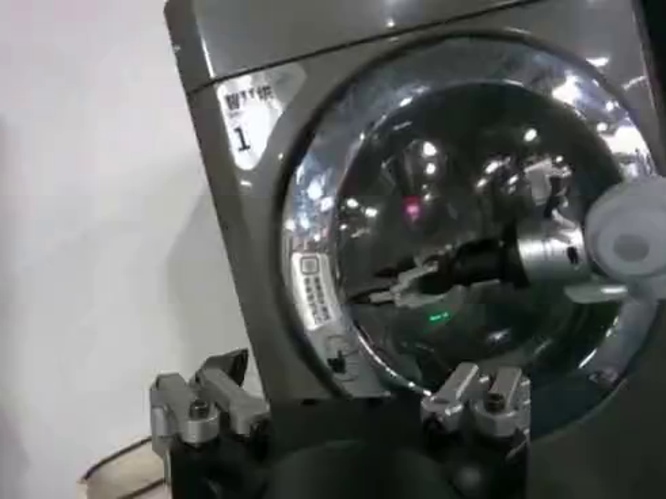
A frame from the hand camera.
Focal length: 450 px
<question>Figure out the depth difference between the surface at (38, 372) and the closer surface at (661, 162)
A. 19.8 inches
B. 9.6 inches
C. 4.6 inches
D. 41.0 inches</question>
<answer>A</answer>
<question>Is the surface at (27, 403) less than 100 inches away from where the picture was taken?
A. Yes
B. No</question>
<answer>A</answer>
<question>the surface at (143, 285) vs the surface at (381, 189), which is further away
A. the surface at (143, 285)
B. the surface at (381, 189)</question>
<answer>A</answer>
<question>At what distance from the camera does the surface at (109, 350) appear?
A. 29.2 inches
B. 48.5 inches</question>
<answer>B</answer>
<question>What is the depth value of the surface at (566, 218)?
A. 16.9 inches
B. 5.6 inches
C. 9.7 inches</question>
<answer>A</answer>
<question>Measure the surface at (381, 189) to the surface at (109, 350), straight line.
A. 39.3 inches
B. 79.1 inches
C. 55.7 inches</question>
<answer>A</answer>
